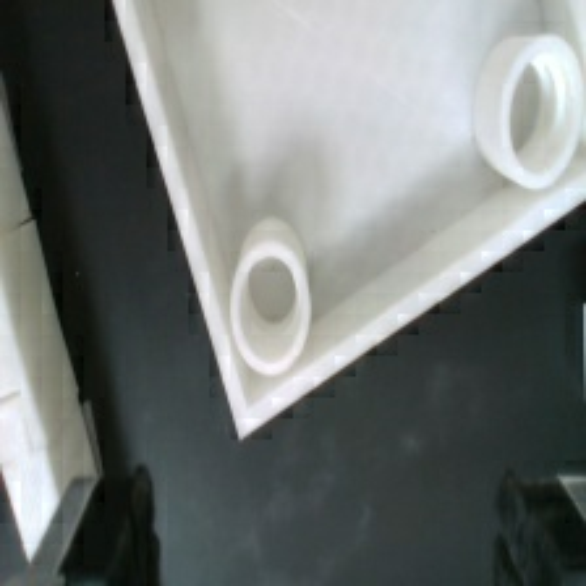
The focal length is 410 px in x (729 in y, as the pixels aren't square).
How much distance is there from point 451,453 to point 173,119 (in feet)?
0.532

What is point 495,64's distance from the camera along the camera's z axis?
0.167 meters

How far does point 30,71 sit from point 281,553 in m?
0.173

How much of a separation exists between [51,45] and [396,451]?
0.191 metres

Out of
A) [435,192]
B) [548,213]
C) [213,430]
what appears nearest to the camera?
[548,213]

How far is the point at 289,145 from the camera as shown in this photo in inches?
7.11

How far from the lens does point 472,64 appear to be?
177 mm

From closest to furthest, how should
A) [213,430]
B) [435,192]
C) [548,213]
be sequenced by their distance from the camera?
[548,213] → [435,192] → [213,430]

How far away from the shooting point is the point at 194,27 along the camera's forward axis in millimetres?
172

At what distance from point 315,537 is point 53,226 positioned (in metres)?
0.153

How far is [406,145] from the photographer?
182 millimetres

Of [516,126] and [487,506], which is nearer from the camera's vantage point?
[516,126]

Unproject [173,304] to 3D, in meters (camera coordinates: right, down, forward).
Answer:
(-0.058, 0.004, 0.195)

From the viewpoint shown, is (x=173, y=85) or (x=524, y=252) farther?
(x=524, y=252)

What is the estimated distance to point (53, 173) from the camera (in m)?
0.184

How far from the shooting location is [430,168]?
18.4 centimetres

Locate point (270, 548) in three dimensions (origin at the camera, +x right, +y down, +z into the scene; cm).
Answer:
(-1.4, 7.7, 21.8)

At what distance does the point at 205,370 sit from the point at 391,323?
91 mm

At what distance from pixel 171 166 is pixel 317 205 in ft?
0.210

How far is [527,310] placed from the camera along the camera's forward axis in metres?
0.203

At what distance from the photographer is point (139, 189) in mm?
186

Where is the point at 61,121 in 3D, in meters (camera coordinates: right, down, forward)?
(-0.102, -0.041, 0.180)

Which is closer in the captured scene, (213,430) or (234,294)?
(234,294)
